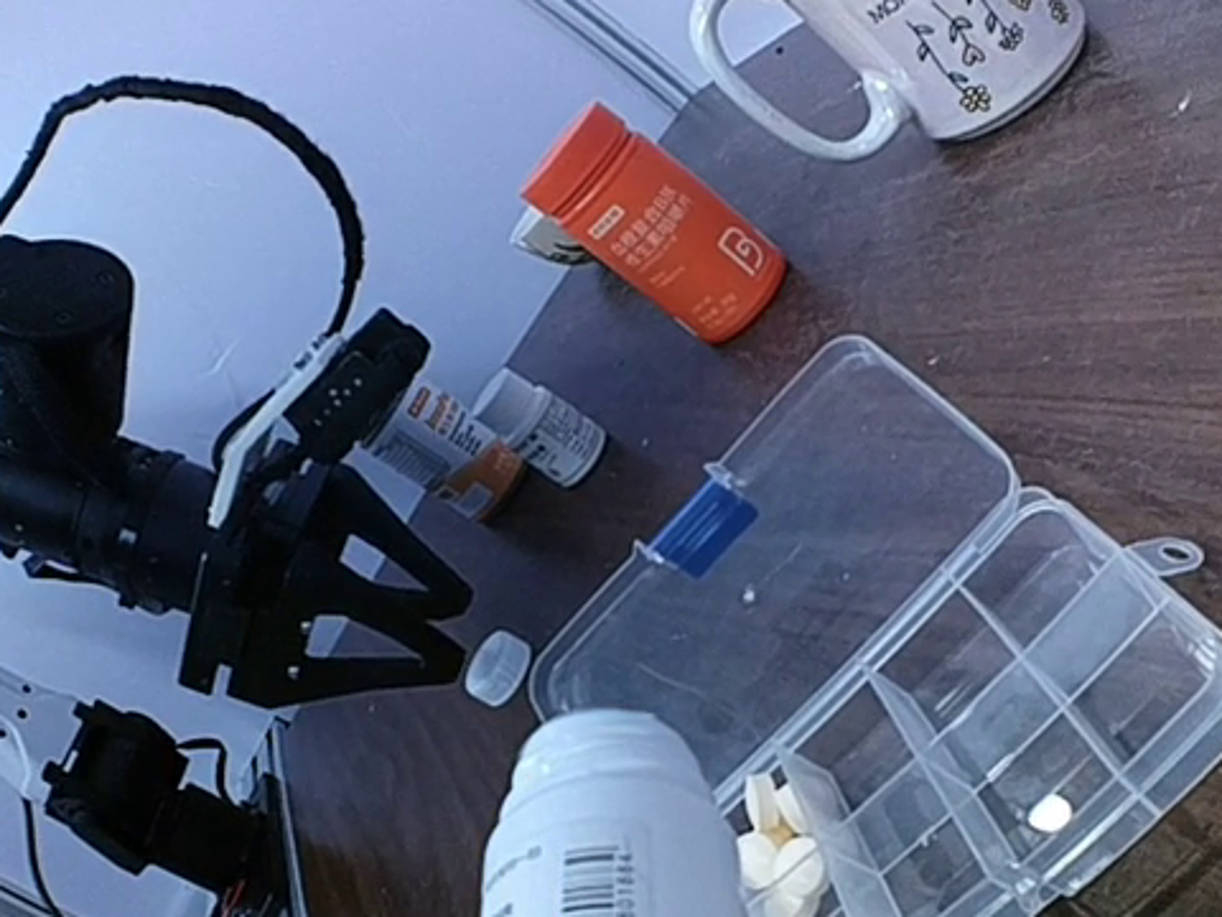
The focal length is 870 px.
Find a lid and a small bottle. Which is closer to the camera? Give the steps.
Lid: at (596, 133), depth ≈ 30.3 cm
Small bottle: at (538, 426), depth ≈ 39.3 cm
Compare the depths: 30.3 < 39.3
Closer: lid
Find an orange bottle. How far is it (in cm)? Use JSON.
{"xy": [653, 222], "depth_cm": 31.9}
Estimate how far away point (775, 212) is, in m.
0.398
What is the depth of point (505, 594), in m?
0.415
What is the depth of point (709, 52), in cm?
25.8
